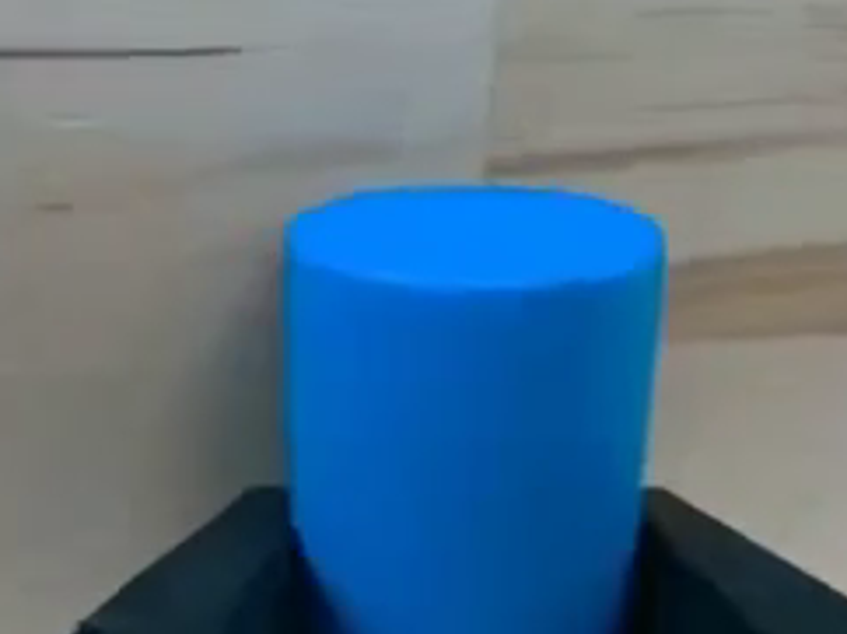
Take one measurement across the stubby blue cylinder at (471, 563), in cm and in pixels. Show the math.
Physical size: about 2.6 cm
Edges: (306, 555), (628, 571)
Size in pixels = sqrt((628 - 306)^2 + (571 - 555)^2) = 322 px
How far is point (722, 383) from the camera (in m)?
0.122
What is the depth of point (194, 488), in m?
0.110
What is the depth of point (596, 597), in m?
0.092
